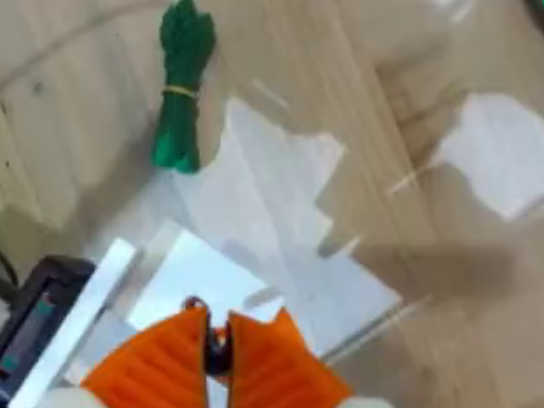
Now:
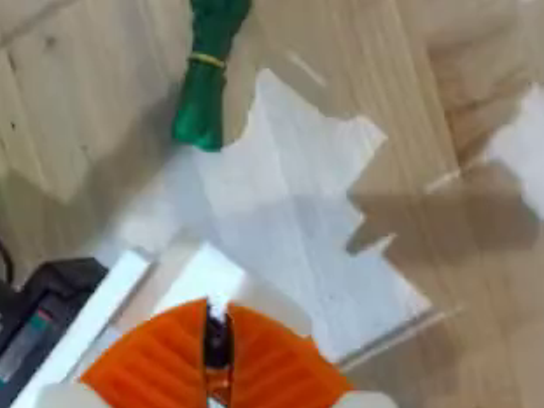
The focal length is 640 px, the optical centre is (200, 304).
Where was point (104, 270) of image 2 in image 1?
[96, 263]
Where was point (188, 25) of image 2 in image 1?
[160, 63]
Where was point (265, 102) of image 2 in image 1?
[234, 127]
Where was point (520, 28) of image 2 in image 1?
[455, 45]
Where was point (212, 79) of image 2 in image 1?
[186, 108]
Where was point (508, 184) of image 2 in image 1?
[458, 183]
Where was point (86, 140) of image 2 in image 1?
[75, 173]
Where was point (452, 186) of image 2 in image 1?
[409, 188]
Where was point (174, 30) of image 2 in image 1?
[148, 69]
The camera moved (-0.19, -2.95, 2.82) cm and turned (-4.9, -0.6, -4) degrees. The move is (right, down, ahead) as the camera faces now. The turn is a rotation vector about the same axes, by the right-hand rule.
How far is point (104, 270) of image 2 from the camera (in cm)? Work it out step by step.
Match in image 1: (96, 263)
Lens distortion: small
Corrected for the turn = (96, 263) rotated by (4.9, 0.6, 4) degrees = (107, 201)
Disparity in y = 201 − 270 = -69 px
Pixels from centre = 201 − 304 = -103 px
Depth = (focal length × move down − pixels from centre × move ahead) ÷ disparity = (640 × (-2.95) − (-103) × 2.82) ÷ (-69) = (-1888 − (-290.46)) ÷ (-69) = -1597.54 ÷ (-69) = 23.2 cm
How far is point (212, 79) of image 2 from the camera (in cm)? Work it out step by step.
Match in image 1: (186, 108)
Lens distortion: small
Corrected for the turn = (186, 108) rotated by (4.9, 0.6, 4) degrees = (208, 46)
Disparity in y = 46 − 79 = -33 px
Pixels from centre = 46 − 304 = -258 px
Depth = (focal length × move down − pixels from centre × move ahead) ÷ disparity = (640 × (-2.95) − (-258) × 2.82) ÷ (-33) = (-1888 − (-727.56)) ÷ (-33) = -1160.44 ÷ (-33) = 35.2 cm
